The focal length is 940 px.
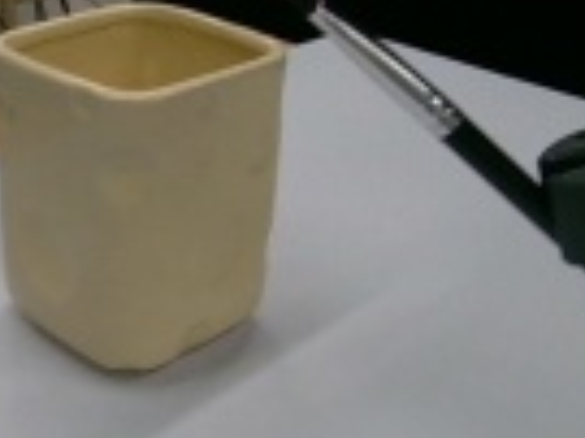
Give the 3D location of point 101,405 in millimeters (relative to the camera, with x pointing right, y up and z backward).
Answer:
(-66, -65, -318)

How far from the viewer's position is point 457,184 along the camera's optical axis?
0.497 meters

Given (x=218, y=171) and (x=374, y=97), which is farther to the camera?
(x=374, y=97)

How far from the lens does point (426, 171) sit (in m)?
0.508

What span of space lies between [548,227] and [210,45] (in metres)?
0.163

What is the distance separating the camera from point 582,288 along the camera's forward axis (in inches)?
16.53

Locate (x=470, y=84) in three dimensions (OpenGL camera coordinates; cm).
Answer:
(10.7, 8.3, -62.8)

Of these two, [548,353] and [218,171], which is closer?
[218,171]

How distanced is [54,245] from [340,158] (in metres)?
0.230

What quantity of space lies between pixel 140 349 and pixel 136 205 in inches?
2.28

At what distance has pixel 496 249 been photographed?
44.3cm

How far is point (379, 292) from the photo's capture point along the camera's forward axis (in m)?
0.400

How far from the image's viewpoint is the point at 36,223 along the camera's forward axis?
317mm

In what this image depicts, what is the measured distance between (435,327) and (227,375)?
8.9cm

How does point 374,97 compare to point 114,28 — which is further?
point 374,97

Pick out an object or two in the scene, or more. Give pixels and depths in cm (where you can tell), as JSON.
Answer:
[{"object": "brush", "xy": [405, 75]}, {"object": "cup", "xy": [136, 175], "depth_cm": 28.7}]

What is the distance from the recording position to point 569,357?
374mm

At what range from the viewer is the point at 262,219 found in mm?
342
